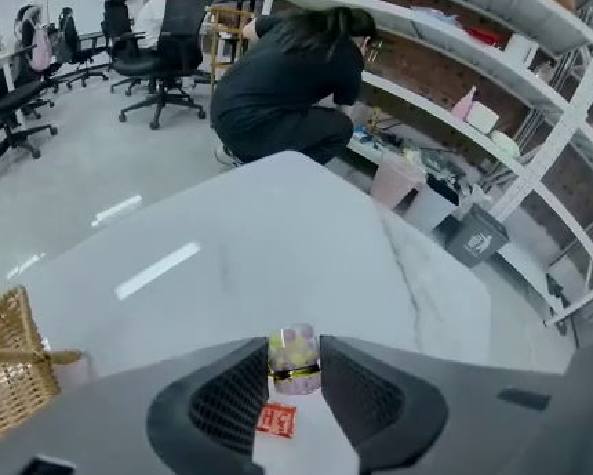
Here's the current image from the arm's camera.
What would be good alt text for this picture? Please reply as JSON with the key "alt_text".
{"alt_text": "View from a gripper over a white table, with a person in black crouching by storage shelves and office chairs behind"}
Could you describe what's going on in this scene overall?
A dark gripper reaches over a glossy white table, with a small patterned object between its jaws and a red packet lying just below. Beyond the table, someone with dark hair and black clothes crouches beside white metal shelves holding assorted items. Black office chairs stand on the shiny floor in the background.
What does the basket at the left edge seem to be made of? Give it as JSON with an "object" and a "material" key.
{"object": "basket", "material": "woven wicker or a similar wicker-like material"}
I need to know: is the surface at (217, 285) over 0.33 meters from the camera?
no
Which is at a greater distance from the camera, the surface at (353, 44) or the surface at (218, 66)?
surface at (218, 66)
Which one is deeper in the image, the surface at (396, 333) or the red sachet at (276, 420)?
surface at (396, 333)
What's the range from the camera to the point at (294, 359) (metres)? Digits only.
0.100
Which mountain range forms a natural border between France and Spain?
The Pyrenees
